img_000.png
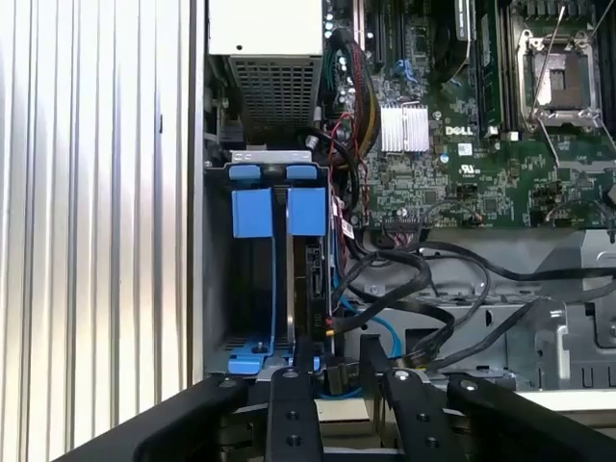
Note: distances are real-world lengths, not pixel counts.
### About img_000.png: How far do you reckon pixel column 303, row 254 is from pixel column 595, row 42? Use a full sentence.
distance from pixel column 303, row 254 to pixel column 595, row 42 is roughly 38.2 centimetres

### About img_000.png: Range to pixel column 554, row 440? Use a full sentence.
Pixel column 554, row 440 has a depth from the camera of 8.0 centimetres.

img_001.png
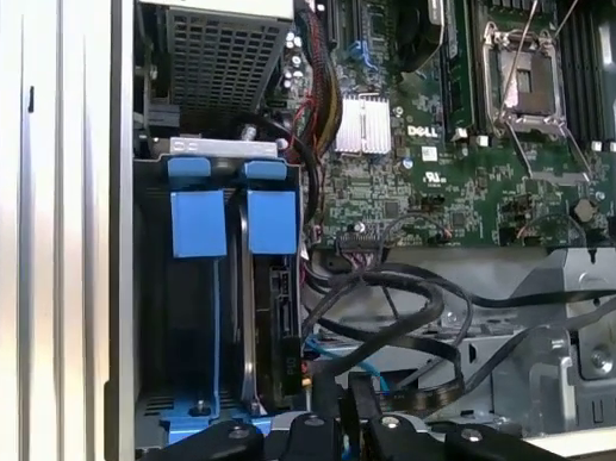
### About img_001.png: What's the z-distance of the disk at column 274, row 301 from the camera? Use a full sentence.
The disk at column 274, row 301 sits 19.6 centimetres from the camera.

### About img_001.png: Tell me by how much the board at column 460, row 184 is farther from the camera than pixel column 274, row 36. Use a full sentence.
The board at column 460, row 184 is farther from the camera than pixel column 274, row 36 by 16.9 centimetres.

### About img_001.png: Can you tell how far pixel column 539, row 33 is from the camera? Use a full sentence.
Pixel column 539, row 33 has a depth from the camera of 42.4 centimetres.

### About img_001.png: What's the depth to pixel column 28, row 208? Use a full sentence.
Looking through the camera, pixel column 28, row 208 is about 31.8 centimetres away.

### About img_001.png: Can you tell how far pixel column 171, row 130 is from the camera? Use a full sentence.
The distance from the camera to pixel column 171, row 130 is 21.0 centimetres.

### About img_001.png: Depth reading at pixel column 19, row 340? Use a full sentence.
Relative to the camera, pixel column 19, row 340 sits at a depth of 30.4 centimetres.

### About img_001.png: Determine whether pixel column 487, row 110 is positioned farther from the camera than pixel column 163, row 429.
Yes.

